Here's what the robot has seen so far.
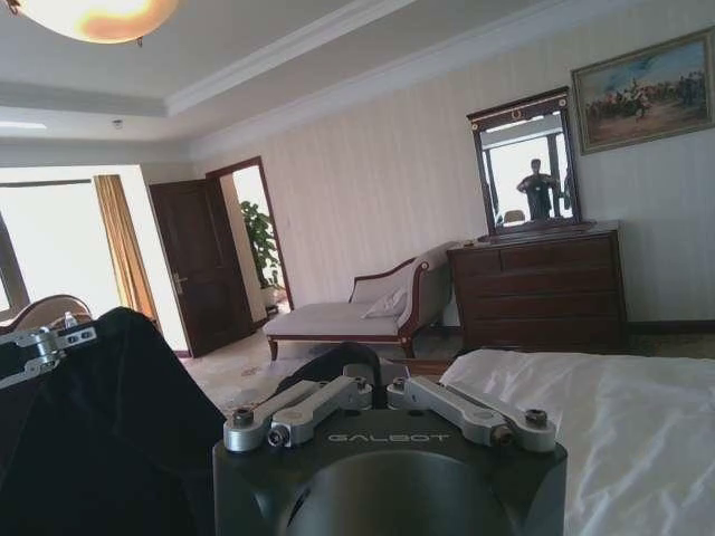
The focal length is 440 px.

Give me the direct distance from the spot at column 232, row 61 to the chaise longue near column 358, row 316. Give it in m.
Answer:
2.19 m
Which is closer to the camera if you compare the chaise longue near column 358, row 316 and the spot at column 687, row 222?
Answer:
the spot at column 687, row 222
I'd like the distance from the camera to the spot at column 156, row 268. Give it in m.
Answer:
4.73 m
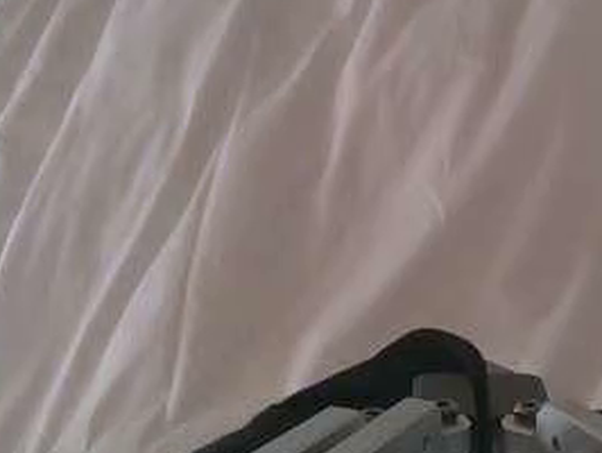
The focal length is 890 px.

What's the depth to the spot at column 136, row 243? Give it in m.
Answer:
0.64 m
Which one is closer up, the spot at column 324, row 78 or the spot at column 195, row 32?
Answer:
the spot at column 324, row 78
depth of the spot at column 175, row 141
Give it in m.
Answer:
0.69 m
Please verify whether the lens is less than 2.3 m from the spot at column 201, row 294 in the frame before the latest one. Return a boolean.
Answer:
false
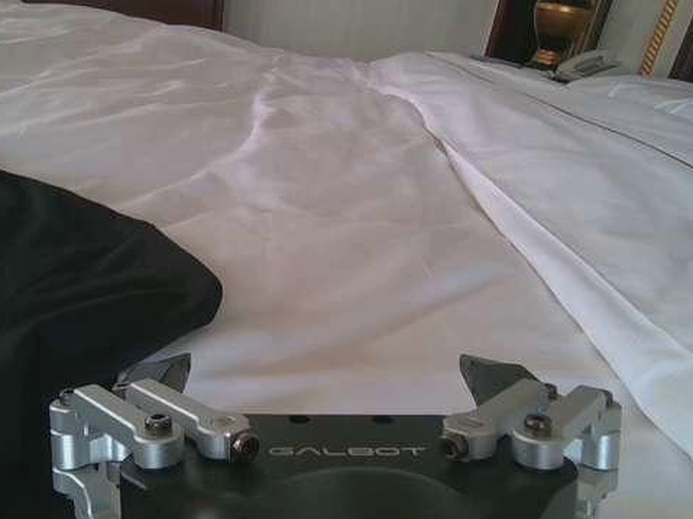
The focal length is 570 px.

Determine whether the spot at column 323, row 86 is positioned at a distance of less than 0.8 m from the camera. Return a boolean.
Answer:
false
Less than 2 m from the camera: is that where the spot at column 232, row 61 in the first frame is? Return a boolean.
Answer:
false
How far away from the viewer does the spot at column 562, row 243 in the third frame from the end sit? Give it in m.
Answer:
2.87 m
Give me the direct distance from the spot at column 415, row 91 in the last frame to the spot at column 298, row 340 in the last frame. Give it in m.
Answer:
0.66 m
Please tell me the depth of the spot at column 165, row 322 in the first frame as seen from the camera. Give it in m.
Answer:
4.85 m
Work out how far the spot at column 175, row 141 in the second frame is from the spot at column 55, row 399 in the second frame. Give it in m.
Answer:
0.21 m
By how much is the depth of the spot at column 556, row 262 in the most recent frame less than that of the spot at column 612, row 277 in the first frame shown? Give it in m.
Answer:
2.38 m
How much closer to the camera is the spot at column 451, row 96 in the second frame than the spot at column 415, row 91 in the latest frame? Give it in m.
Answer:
0.32 m
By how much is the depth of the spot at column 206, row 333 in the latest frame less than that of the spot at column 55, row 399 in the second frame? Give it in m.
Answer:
0.31 m
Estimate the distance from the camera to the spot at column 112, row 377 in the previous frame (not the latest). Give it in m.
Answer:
0.56 m
